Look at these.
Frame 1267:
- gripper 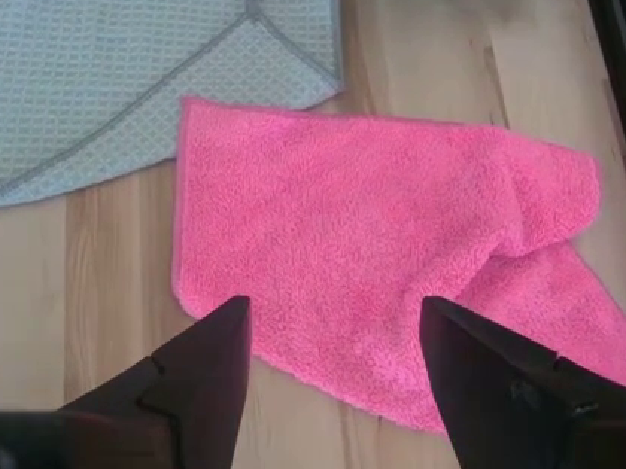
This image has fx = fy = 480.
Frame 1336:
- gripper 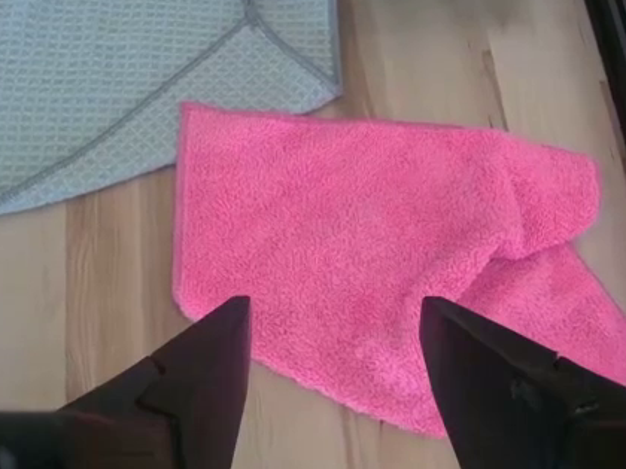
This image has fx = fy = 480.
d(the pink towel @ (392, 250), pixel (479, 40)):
0.19 m
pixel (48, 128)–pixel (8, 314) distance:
0.12 m
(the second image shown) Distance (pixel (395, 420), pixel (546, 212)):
0.17 m
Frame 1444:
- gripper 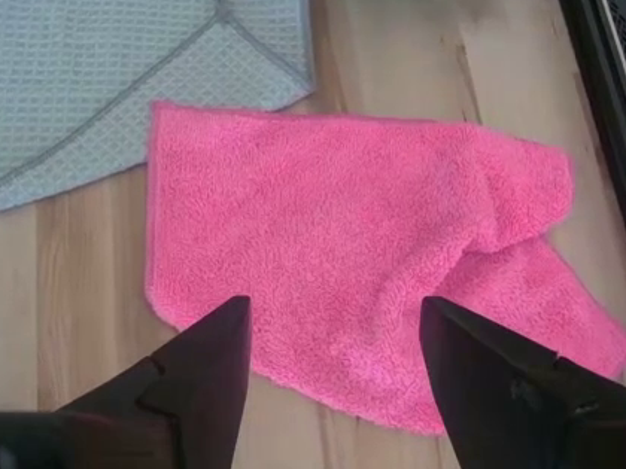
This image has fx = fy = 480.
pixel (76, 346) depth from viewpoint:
0.27 m
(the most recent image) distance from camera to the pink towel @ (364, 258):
0.31 m
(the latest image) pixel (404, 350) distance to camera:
0.29 m
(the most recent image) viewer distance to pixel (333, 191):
0.32 m
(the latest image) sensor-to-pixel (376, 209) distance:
0.32 m
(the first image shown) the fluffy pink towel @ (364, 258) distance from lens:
0.31 m
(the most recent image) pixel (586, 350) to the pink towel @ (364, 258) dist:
0.16 m
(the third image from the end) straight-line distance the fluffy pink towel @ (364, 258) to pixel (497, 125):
0.15 m
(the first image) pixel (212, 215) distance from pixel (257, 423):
0.13 m
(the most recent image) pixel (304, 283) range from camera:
0.30 m
